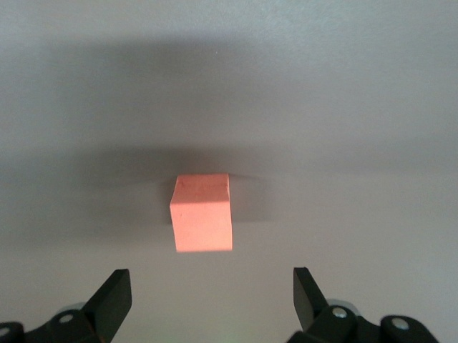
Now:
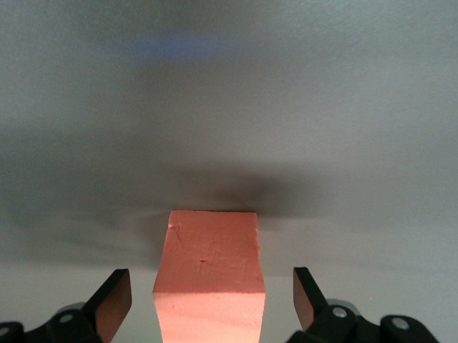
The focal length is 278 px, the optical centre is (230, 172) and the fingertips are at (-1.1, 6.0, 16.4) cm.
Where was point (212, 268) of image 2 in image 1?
[201, 196]
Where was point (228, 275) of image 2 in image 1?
[211, 195]
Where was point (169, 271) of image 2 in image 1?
[178, 197]
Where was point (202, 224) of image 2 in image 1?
[195, 179]
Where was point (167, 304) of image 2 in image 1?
[177, 213]
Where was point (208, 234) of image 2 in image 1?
[199, 183]
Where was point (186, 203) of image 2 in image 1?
[186, 170]
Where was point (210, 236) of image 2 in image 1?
[200, 183]
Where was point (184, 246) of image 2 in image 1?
[186, 189]
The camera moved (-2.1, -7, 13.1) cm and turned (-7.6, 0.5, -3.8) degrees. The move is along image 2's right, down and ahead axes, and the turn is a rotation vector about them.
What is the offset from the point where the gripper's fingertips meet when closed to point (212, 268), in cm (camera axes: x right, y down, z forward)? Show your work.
Same point in image 1: (201, 196)
Lens distortion: small
With the camera's turn undone = (201, 196) rotated by (7.6, -0.5, 3.8) degrees = (198, 157)
Parallax in y = 157 - 268 = -111 px
Pixels from centre = 157 - 172 = -15 px
Depth = (focal length · move down - pixels from centre · move ahead) / parallax = (278 · (-7) - (-15) · 13.1) / (-111) = (-1946 - (-196.5)) / (-111) = -1749.5 / (-111) = 15.8 cm
Right of the camera = (x - centre x) · depth / focal length = (212 - 230) · 15.8 / 278 = -1.0 cm
Down from the camera = (y - centre y) · depth / focal length = (268 - 172) · 15.8 / 278 = 5.5 cm
Offset = (right, down, depth) - fingertips = (-1.0, 5.5, 15.8) - (-1.1, 6.0, 16.4) = (0.1, -0.5, -0.6) cm
Would the fingertips close on that exact spot? yes
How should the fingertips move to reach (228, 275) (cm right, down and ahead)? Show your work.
Same point in image 1: (211, 195)
Lens distortion: small
With the camera's turn undone = (211, 195) rotated by (7.6, -0.5, 3.8) degrees = (208, 157)
Parallax in y = 157 - 275 = -118 px
Pixels from centre = 157 - 172 = -15 px
Depth = (focal length · move down - pixels from centre · move ahead) / parallax = (278 · (-7) - (-15) · 13.1) / (-118) = (-1946 - (-196.5)) / (-118) = -1749.5 / (-118) = 14.8 cm
Right of the camera = (x - centre x) · depth / focal length = (228 - 230) · 14.8 / 278 = -0.1 cm
Down from the camera = (y - centre y) · depth / focal length = (275 - 172) · 14.8 / 278 = 5.5 cm
Offset = (right, down, depth) - fingertips = (-0.1, 5.5, 14.8) - (-1.1, 6.0, 16.4) = (1.0, -0.5, -1.6) cm
Would the fingertips close on that exact spot? yes
